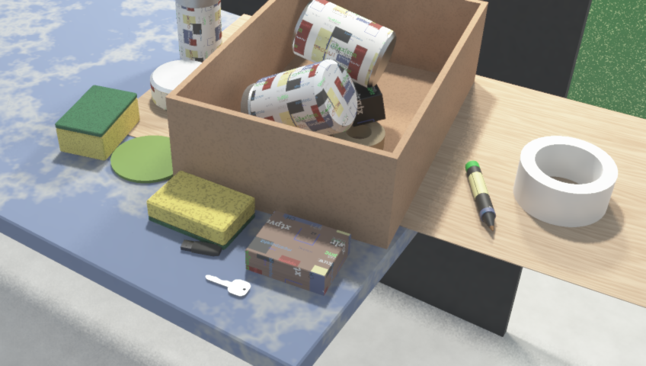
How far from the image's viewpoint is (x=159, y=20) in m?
1.26

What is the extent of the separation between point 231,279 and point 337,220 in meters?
0.13

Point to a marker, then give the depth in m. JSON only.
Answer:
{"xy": [481, 194], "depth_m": 0.927}

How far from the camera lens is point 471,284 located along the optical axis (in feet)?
5.76

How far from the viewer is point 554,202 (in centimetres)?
89.8

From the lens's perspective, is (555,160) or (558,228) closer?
(558,228)

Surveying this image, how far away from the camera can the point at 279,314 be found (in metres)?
0.80

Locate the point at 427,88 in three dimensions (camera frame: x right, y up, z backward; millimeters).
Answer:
(144, 130, -1128)

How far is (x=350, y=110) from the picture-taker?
950mm

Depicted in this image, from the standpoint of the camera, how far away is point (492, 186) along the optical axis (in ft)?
3.17

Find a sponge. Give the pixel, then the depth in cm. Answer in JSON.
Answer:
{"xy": [201, 209], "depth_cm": 87.3}

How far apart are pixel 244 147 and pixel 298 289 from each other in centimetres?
16.2

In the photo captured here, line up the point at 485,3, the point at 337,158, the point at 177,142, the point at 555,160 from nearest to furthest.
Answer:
the point at 337,158 < the point at 177,142 < the point at 555,160 < the point at 485,3

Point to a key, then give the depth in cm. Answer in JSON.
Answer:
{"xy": [232, 287], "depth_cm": 81.8}

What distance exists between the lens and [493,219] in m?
0.90

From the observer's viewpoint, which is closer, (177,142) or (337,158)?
(337,158)

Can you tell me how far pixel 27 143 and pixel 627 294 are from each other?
0.71 metres

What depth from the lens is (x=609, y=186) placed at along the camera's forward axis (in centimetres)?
89.5

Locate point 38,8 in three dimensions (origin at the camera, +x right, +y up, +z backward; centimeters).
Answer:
(-44.4, 27.2, -128.0)

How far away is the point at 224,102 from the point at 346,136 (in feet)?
0.50
